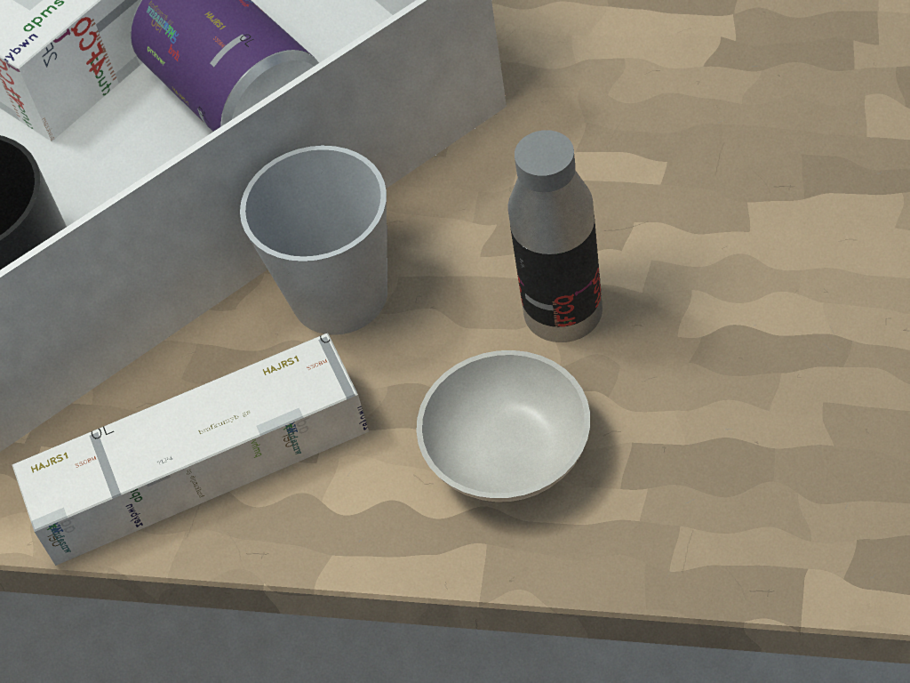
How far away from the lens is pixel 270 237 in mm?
1013

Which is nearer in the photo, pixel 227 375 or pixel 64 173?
pixel 227 375

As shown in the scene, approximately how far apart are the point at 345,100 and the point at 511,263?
13.3cm

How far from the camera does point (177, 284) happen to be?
1019mm

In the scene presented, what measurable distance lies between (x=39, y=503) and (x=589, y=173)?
37.2cm

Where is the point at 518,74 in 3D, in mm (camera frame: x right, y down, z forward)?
(39, -166, 1129)

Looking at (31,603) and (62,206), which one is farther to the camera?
(31,603)

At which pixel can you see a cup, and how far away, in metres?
[317,221], 1.036 metres

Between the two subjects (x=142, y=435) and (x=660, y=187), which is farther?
(x=660, y=187)

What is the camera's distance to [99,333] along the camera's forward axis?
1003 millimetres

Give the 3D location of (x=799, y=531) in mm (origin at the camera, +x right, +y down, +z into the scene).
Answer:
(175, 96, 925)

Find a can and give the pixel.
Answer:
(216, 53)

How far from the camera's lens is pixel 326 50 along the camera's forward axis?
3.794 feet

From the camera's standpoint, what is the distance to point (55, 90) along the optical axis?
44.02 inches

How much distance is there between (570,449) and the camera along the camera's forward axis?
37.51 inches

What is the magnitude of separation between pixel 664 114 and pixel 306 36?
0.24 meters

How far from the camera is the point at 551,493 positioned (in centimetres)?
95.5

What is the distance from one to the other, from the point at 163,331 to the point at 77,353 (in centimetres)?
5.6

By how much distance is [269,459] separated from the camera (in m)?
0.97
